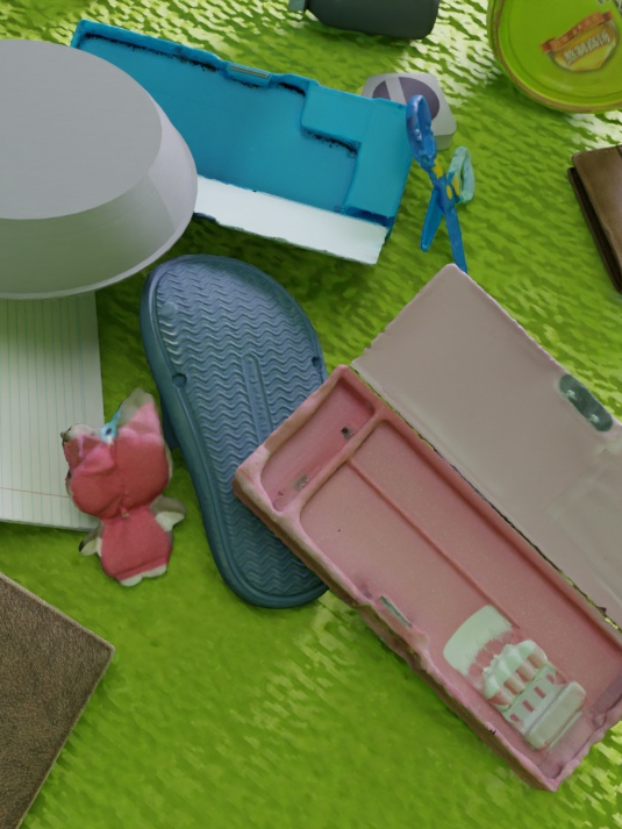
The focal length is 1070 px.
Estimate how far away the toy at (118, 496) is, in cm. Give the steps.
Opposite edges: (120, 405), (164, 573)
Physical size across the line of sight ≈ 9.6 cm
Size in pixels = √((164 − 120)² + (573 − 405)²) = 174 px
Distance = focal length × physical size ÷ size in pixels = 1070 × 9.6 ÷ 174 = 59.0 cm
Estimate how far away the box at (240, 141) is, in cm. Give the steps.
Opposite edges: (70, 44), (408, 137)
Physical size across the line of sight ≈ 22.9 cm
Size in pixels = √((408 − 70)² + (137 − 44)²) = 351 px
Distance = focal length × physical size ÷ size in pixels = 1070 × 22.9 ÷ 351 = 69.8 cm
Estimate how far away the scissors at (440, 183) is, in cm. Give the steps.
Opposite edges: (413, 96), (466, 272)
Physical size across the line of sight ≈ 12.1 cm
Size in pixels = √((466 − 413)² + (272 − 96)²) = 184 px
Distance = focal length × physical size ÷ size in pixels = 1070 × 12.1 ÷ 184 = 70.4 cm
